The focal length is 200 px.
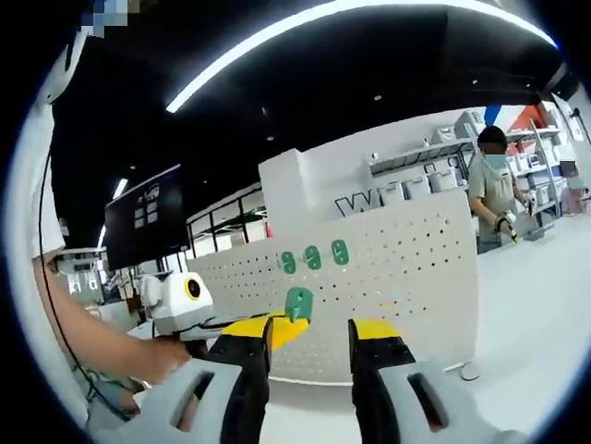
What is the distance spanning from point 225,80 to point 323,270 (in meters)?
2.204

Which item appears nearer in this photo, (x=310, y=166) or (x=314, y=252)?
(x=314, y=252)

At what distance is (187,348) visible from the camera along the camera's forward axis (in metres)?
0.145

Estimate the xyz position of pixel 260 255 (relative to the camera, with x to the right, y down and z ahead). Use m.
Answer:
(-0.095, 0.061, 0.402)

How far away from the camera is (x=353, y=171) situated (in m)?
2.766

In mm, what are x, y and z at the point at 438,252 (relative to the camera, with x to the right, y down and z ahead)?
(220, 42, 270)

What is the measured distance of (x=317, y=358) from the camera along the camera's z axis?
359 mm

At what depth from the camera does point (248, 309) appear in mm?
424

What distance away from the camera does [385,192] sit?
6.816 ft

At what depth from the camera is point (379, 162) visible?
6.929 feet

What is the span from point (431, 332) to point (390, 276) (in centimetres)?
14.9

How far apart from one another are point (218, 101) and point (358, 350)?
250.1 centimetres

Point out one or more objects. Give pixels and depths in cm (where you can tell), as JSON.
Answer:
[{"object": "person", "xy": [494, 189]}, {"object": "plate", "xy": [416, 268], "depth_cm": 28.6}]

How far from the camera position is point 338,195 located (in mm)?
2865

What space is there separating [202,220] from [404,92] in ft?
17.158

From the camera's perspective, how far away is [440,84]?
5.443 ft

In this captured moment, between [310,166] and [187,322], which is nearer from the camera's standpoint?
[187,322]

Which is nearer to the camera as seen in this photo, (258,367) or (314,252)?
(258,367)
